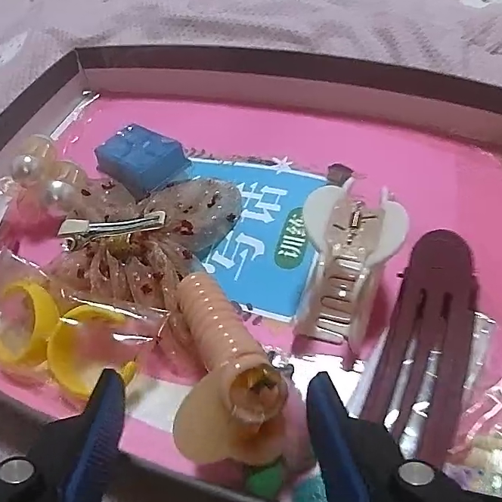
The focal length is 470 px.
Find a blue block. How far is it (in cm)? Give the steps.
Location: (141, 158)
Edges: (114, 178), (169, 138)
Size in pixels = √((169 − 114)² + (178 − 138)²) = 68 px
Physical size ≈ 3.4 cm
Distance = focal length × physical size ÷ size in pixels = 470 × 3.4 ÷ 68 = 23.5 cm
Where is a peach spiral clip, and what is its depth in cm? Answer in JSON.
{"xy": [229, 413], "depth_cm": 12.3}
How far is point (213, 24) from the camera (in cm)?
33.9
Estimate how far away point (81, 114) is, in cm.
30.8
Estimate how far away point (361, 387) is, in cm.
15.6
